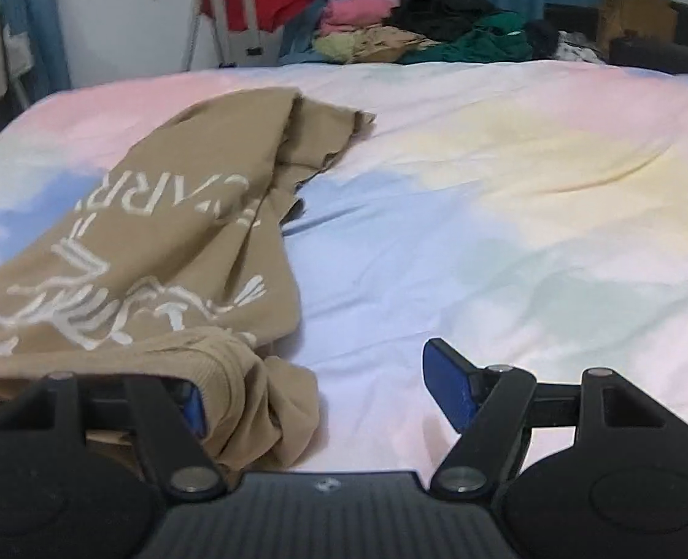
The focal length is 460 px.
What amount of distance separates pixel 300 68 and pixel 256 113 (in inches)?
13.39

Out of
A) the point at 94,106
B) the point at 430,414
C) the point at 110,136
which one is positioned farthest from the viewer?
the point at 94,106

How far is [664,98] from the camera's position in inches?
20.75

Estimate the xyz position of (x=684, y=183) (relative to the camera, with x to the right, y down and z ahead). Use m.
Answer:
(0.363, -0.092, 0.378)

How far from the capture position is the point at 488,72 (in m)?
0.60

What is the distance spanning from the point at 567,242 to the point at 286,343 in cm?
22.9

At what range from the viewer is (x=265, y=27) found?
4.092 ft

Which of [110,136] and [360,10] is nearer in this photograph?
[110,136]

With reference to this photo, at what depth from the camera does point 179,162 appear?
13.41 inches

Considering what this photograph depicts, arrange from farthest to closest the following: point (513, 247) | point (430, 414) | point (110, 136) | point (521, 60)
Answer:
1. point (521, 60)
2. point (110, 136)
3. point (513, 247)
4. point (430, 414)

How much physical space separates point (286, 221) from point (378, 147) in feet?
0.51

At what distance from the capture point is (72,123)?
0.55 metres

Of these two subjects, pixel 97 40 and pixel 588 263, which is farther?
pixel 97 40

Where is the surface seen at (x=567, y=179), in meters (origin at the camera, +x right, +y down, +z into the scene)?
(0.215, -0.092, 0.393)

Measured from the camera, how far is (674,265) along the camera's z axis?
0.29 meters

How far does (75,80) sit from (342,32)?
125.0 centimetres

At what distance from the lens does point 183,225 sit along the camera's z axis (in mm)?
282

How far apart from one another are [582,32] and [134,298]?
1822 mm

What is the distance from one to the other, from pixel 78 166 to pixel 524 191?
47.7cm

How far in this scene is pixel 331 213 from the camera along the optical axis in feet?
1.19

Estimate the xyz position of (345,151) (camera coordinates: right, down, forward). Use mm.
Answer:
(2, -127, 443)

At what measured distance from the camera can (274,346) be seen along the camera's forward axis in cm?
24.8

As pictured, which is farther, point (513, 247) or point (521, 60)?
point (521, 60)
